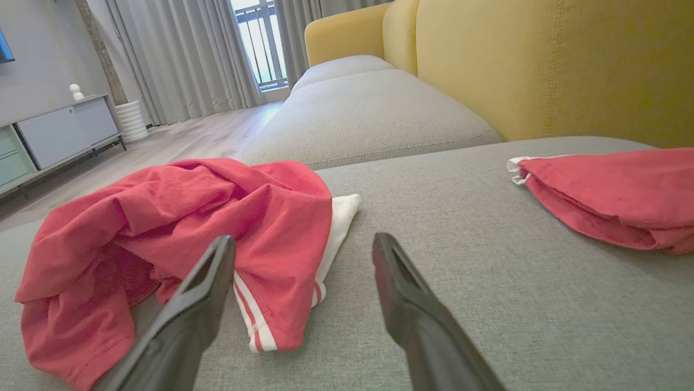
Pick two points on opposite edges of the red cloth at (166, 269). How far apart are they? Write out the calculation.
Physical span ~ 21.9 cm
Endpoints: (20, 302), (328, 234)
Span in the image = sqrt((328 - 20)**2 + (302 - 234)**2) = 315 px
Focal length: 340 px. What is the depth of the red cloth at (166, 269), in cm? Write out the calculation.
Depth = focal length * physical span / span in the image = 340 * 21.9 / 315 = 23.6 cm
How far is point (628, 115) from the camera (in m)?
0.513
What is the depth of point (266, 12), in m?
3.494
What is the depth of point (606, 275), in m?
0.213
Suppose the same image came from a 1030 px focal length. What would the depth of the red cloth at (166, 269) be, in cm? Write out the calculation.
Depth = focal length * physical span / span in the image = 1030 * 21.9 / 315 = 71.6 cm
